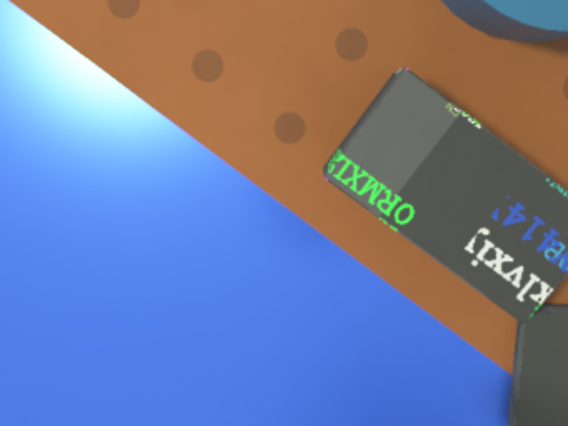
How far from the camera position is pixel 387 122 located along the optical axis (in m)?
0.248

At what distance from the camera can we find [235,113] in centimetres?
29.4

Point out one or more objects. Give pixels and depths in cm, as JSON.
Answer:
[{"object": "box", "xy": [463, 195], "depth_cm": 25.1}]

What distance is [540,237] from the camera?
9.93 inches

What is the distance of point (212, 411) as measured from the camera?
0.322 metres

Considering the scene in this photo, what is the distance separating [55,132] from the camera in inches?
11.83

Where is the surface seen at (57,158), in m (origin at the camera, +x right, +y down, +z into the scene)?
(-0.106, -0.026, 0.303)

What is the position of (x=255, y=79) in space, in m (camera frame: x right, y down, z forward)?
(-0.013, -0.061, 0.290)

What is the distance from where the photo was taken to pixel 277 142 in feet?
0.967

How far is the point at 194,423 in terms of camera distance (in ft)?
1.061

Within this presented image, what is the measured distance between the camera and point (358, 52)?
0.936ft
